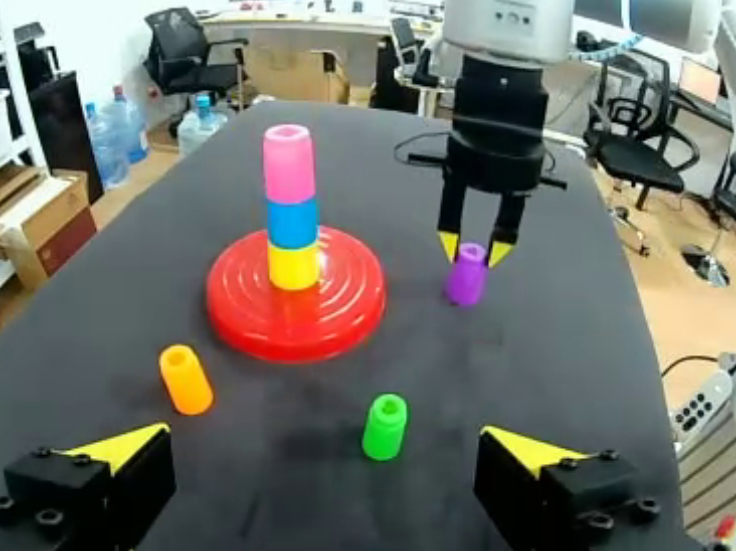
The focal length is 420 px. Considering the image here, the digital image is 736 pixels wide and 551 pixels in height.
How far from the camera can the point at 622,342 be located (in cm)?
38.6

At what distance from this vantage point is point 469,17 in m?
0.232

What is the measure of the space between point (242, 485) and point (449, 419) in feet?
0.552

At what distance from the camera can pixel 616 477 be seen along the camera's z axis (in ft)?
0.234

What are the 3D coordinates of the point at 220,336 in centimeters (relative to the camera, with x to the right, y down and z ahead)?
(-14.0, 5.8, 38.3)

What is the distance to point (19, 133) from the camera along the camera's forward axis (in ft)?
4.207

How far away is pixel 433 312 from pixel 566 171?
0.489 meters

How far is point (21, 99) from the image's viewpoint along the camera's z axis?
3.844ft

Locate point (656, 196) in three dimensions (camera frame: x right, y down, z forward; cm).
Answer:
(213.0, -59.1, 255.9)

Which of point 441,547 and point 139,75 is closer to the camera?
point 441,547

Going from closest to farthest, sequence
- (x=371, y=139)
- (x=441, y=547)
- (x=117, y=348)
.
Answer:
(x=441, y=547) < (x=117, y=348) < (x=371, y=139)

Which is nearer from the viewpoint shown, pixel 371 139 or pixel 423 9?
pixel 371 139

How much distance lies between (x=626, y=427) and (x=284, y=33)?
10.303 feet

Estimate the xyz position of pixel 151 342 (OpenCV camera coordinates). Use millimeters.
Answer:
(-210, 65, 372)

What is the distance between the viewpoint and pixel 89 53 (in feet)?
6.291

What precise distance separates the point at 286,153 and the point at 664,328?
6.166 feet

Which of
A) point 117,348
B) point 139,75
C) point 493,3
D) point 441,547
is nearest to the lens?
point 493,3

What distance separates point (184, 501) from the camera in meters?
0.255

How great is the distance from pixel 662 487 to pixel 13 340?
0.661m

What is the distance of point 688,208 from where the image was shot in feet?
8.129

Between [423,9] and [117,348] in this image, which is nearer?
[117,348]

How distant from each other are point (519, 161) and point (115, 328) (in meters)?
0.402

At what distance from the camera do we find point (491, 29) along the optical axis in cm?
22.8
